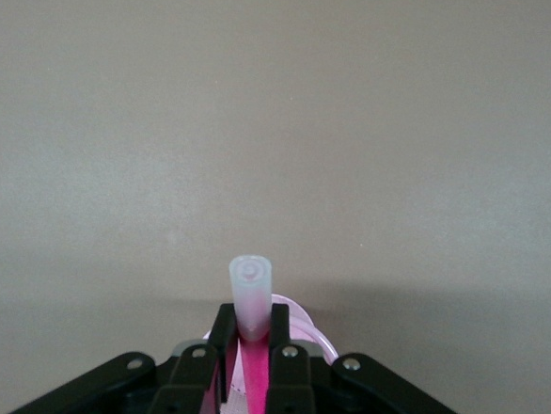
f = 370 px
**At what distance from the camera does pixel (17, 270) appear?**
about 0.292 meters

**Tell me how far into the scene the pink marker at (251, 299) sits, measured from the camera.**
about 0.137 meters

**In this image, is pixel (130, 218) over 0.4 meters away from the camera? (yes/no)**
no

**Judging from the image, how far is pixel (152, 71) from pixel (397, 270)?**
about 0.265 meters

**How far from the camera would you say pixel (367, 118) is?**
about 0.310 meters

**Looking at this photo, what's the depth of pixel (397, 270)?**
about 0.298 meters

